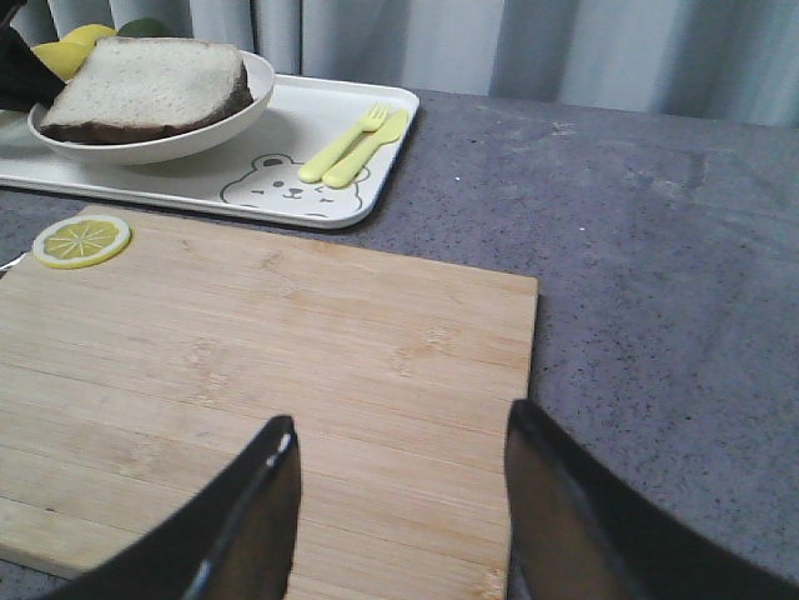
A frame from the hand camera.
(1) How much should the claw move across and up or down to aim at the plate at (184, 144) (centimeters)?
Solution: 16.7cm to the left and 0.6cm up.
(2) Project the fingertip-to-tray at (242, 178) vector onto the approach axis: how long is it (centimeters)?
Solution: Roughly 41.2cm.
(3) How far forward until the jaws are level with the plate at (184, 144) (centimeters)?
Solution: Roughly 38.1cm.
(4) Is the tray at (242, 178) to your left, gripper-wise?
Solution: Yes.
(5) Does the wooden cutting board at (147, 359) sit on the left-hand side of the gripper in this picture?
Solution: Yes.
